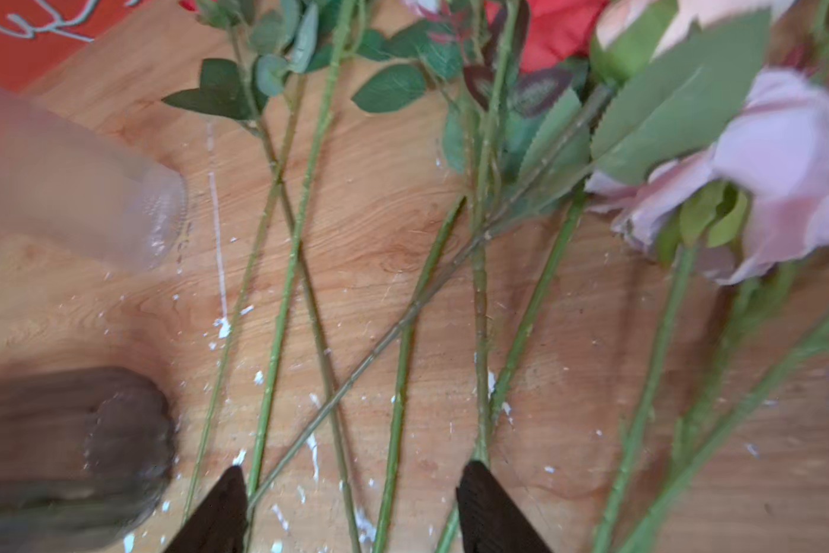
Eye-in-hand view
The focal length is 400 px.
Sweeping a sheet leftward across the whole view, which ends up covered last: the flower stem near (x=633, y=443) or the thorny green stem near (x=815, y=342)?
the flower stem
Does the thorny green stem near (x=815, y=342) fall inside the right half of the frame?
yes
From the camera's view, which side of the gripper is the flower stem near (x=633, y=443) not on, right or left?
left
